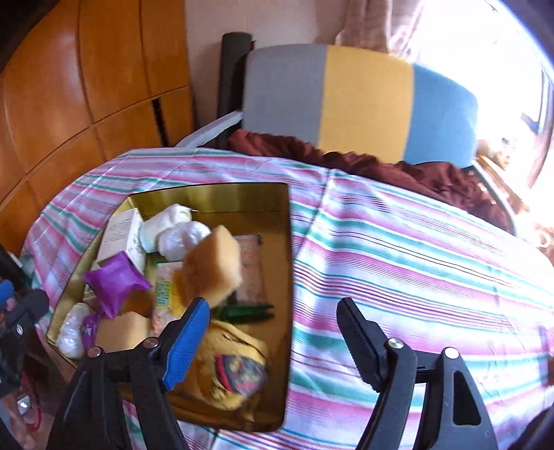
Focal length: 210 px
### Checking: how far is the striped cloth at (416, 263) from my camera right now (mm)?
Approx. 245 millimetres.

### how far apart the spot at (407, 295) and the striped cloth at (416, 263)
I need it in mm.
Approx. 59 millimetres.

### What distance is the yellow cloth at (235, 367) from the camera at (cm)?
Approx. 12.2 centimetres.

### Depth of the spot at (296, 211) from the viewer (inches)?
Approx. 12.4 inches.

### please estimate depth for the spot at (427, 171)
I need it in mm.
Approx. 448 millimetres.

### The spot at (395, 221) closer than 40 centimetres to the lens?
Yes.

